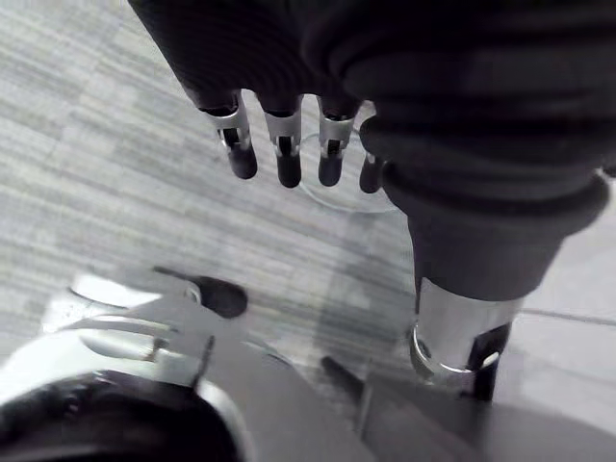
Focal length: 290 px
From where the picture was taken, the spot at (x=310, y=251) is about 64.9 cm away.
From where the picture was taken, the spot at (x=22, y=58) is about 49.2 cm away.
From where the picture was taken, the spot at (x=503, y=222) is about 7.7 cm away.
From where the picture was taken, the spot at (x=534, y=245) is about 8.5 cm away.
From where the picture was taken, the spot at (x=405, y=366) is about 72.5 cm away.
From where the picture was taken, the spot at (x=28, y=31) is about 49.5 cm away.
